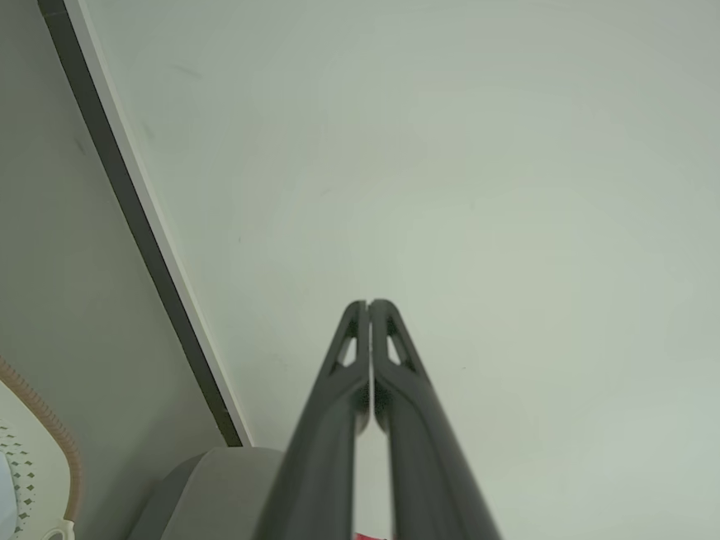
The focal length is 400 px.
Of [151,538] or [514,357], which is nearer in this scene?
[151,538]

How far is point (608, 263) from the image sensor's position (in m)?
0.70

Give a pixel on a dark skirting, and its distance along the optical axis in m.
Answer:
(137, 220), 0.723 m

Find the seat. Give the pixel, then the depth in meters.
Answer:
(204, 503), 0.636 meters

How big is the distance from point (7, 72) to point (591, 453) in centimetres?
130.3

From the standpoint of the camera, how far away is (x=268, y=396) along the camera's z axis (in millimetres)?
919

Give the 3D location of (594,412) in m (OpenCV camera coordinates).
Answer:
(0.515, 0.314, 0.862)

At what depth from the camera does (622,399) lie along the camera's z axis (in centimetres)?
83.8

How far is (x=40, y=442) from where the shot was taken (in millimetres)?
396

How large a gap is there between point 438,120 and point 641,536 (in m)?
1.28

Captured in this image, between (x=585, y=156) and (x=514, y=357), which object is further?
(x=514, y=357)

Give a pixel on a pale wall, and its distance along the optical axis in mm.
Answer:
(532,171), 637 mm

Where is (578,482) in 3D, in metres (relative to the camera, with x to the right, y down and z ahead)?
(0.552, 0.538, 0.980)

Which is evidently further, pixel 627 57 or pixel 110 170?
pixel 110 170

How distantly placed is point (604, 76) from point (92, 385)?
89.8cm

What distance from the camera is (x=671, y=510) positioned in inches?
39.67

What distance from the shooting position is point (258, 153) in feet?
2.15

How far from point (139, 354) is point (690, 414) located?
114.5 cm

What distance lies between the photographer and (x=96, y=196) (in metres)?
0.66

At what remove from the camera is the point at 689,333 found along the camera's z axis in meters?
0.74
